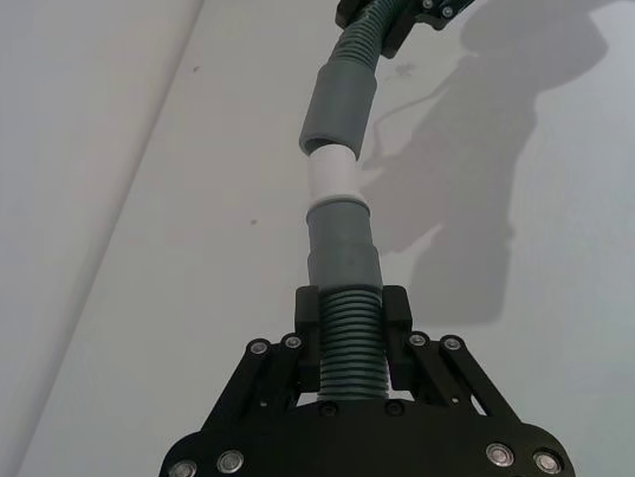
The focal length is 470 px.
### Depth reading at the point at (x=211, y=90) in m? Return JSON.
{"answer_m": 0.49}

### Determine whether the point at (x=148, y=429) or the point at (x=604, y=333) is closer to the camera. Return JSON.
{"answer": "point at (x=604, y=333)"}

### Report the point-to-point distance between the point at (x=148, y=429) and the point at (x=552, y=249). (in m) Return JSON.
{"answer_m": 0.25}

### What's the camera depth reading for the point at (x=552, y=249) in m? Return JSON.
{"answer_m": 0.26}

